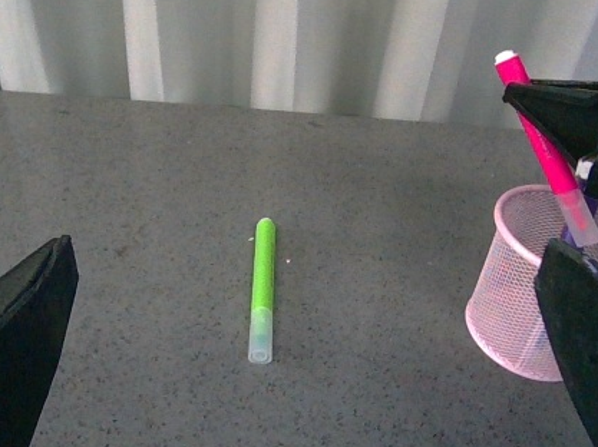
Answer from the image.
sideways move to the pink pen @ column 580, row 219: 7.5 inches right
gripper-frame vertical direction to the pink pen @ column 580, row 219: down
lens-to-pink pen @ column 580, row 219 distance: 13.4 inches
